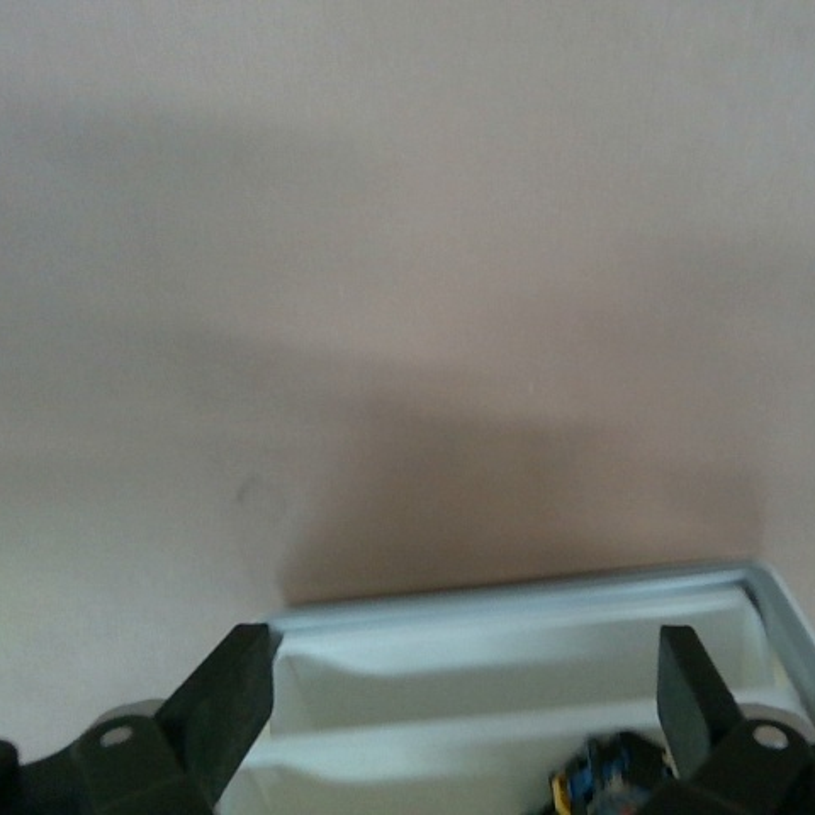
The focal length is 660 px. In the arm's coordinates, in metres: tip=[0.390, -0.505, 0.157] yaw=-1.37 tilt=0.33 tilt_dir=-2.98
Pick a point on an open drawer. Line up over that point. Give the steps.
Open drawer: pixel (518, 671)
Where the gripper would land: (487, 405)
Gap right in the picture: about 0.013 m
Gap up in the picture: about -0.150 m
Picture right, in the arm's axes = (cos(yaw), sin(yaw)) = (cos(-1.37), sin(-1.37)) = (0.199, -0.980)
Picture up, in the arm's axes = (-sin(yaw), cos(yaw)) = (0.980, 0.199)
Move = gap right * picture right + gap up * picture up = 0.013 * (0.199, -0.980) + (-0.150) * (0.980, 0.199) = (-0.144, -0.043) m
Goal = tip + move = (0.390, -0.505) + (-0.144, -0.043) = (0.246, -0.548) m
Length of the move = sqrt((-0.144)^2 + (-0.043)^2) = 0.150 m
Lined up already (within 0.02 m)? 0.150 >= 0.02, so no
